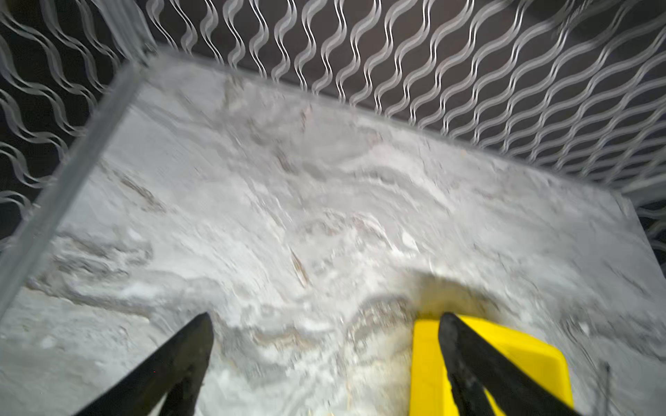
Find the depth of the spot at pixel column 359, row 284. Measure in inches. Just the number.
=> 13.3
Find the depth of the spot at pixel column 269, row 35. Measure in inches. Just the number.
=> 15.7
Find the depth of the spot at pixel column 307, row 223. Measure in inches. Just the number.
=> 13.8
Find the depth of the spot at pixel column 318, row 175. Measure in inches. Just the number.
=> 15.2
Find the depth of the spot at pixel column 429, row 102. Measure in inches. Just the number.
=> 18.6
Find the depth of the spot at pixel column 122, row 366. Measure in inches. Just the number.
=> 9.6
